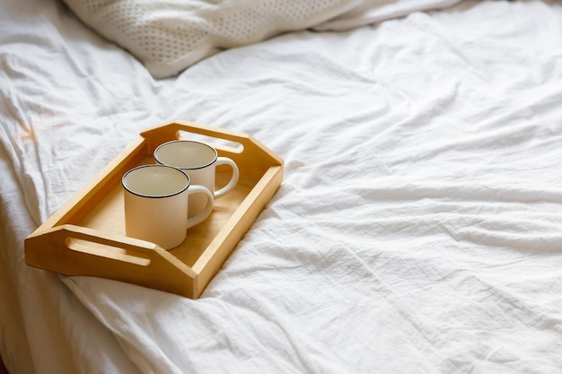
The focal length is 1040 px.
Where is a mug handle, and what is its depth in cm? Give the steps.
Location: (206, 207)
Endpoints: (198, 223), (203, 187)
Apparent span = √((203 - 198)² + (223 - 187)²) = 36 px
Physical span ≈ 4.8 cm
Depth = focal length · physical span / apparent span = 1040 · 4.8 / 36 = 138.7 cm
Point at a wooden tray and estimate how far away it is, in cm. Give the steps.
Location: (147, 261)
Endpoints: (27, 263), (282, 175)
Apparent span = √((282 - 27)² + (263 - 175)²) = 270 px
Physical span ≈ 34.1 cm
Depth = focal length · physical span / apparent span = 1040 · 34.1 / 270 = 131.3 cm
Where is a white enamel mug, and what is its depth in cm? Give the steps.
Location: (161, 204)
Endpoints: (123, 176), (191, 226)
Apparent span = √((191 - 123)² + (226 - 176)²) = 84 px
Physical span ≈ 10.5 cm
Depth = focal length · physical span / apparent span = 1040 · 10.5 / 84 = 130.0 cm
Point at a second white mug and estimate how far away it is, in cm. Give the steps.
Location: (197, 167)
Endpoints: (164, 143), (228, 191)
Apparent span = √((228 - 164)² + (191 - 143)²) = 80 px
Physical span ≈ 10.8 cm
Depth = focal length · physical span / apparent span = 1040 · 10.8 / 80 = 140.4 cm
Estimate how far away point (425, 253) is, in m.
1.315
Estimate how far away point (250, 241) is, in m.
1.347
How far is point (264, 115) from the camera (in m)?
1.658
